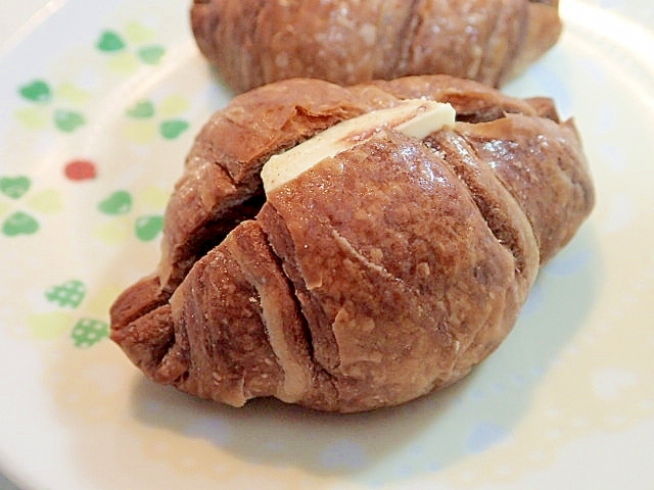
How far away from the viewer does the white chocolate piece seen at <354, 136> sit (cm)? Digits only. 24.8
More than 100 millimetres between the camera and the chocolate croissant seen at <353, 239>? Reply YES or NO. YES.
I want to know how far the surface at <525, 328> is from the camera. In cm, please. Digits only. 27.3
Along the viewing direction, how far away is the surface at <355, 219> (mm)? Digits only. 235
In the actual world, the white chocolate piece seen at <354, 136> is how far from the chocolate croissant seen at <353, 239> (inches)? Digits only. 1.0
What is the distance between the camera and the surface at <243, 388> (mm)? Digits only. 248
